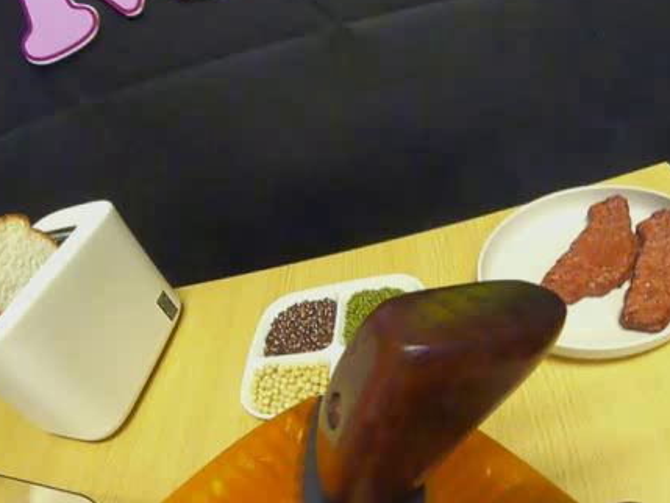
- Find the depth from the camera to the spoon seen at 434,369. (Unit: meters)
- Maybe 0.064 m.
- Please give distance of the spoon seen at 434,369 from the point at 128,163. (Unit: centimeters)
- It's about 60.5 cm.
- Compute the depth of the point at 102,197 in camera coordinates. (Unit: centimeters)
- About 61.3 cm from the camera.
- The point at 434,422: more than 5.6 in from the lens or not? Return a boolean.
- False
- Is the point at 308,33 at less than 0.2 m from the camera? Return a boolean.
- False
